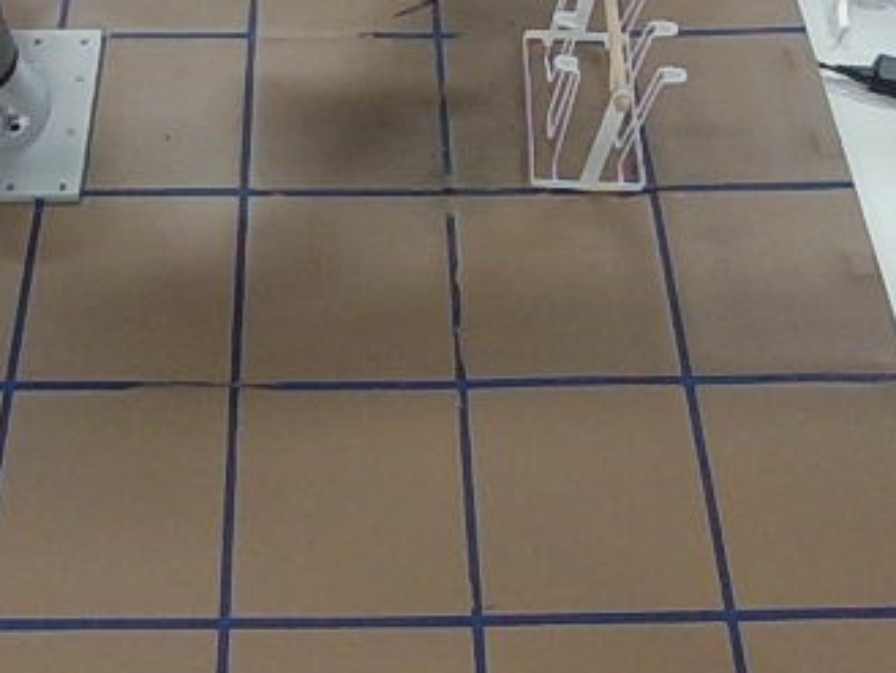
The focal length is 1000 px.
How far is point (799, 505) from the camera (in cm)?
98.9
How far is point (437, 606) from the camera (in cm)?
95.0
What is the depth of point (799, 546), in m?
0.97
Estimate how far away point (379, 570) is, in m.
0.97
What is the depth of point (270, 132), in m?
1.22
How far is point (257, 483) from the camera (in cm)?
101.0
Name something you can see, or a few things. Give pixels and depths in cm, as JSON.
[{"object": "white wire cup rack", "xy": [586, 102], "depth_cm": 122.9}]
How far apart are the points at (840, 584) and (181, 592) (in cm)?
62.6
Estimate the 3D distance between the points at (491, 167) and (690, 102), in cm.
26.9
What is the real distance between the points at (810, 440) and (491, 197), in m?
0.42
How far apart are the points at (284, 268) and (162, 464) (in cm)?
25.4
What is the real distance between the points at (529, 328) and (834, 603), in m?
0.39
